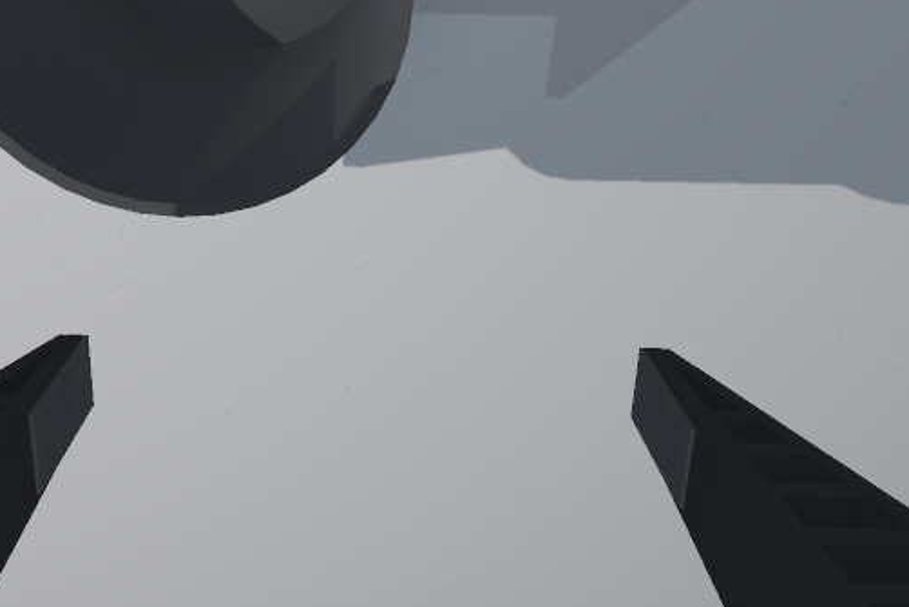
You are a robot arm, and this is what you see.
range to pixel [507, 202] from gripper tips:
13.5 centimeters
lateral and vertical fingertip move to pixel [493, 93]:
right: 3.8 centimeters, then up: 3.3 centimeters
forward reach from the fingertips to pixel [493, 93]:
12.0 centimeters
